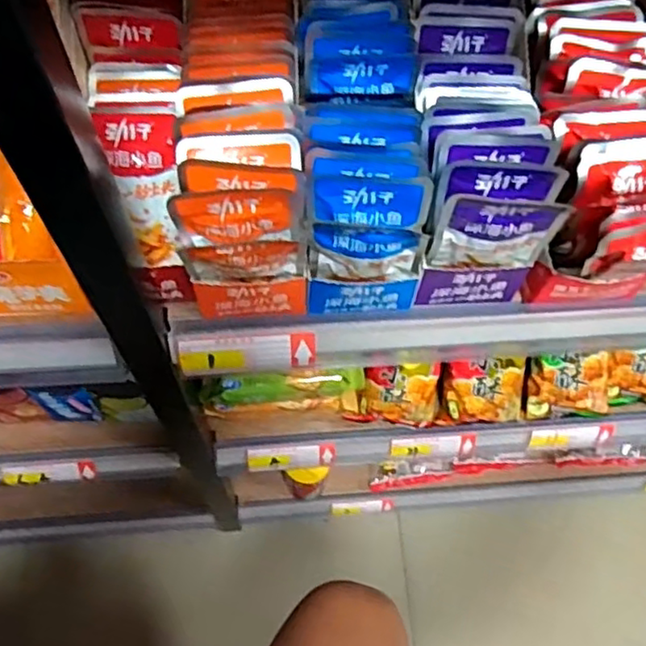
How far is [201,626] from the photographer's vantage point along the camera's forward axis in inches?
38.99

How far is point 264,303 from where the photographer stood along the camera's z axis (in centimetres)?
42.5

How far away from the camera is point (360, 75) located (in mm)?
403

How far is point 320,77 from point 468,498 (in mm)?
804

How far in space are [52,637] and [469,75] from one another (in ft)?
3.25

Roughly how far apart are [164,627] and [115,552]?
0.14 meters

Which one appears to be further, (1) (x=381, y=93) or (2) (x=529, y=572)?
(2) (x=529, y=572)

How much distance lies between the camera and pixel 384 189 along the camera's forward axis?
354mm

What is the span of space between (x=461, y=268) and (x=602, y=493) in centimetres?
82.5

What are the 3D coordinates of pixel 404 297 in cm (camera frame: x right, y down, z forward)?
(5.4, -1.7, 42.6)

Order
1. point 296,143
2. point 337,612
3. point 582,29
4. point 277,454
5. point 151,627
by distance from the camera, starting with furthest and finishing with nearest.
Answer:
point 151,627 → point 277,454 → point 337,612 → point 582,29 → point 296,143

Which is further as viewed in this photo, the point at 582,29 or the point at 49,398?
the point at 49,398

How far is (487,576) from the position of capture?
41.32 inches

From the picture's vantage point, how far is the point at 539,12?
0.41 m

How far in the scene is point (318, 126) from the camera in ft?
1.23

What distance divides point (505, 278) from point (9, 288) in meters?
0.32

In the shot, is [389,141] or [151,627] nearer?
[389,141]

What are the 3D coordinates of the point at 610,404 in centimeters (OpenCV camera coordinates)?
(31.4, 8.8, 70.0)

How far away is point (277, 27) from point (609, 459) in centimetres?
87.5

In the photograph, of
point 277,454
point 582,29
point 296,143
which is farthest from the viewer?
point 277,454

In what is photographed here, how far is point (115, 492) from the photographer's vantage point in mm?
1051

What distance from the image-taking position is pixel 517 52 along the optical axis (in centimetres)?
42.9

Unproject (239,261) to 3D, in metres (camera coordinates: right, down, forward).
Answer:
(-0.046, -0.034, 0.353)
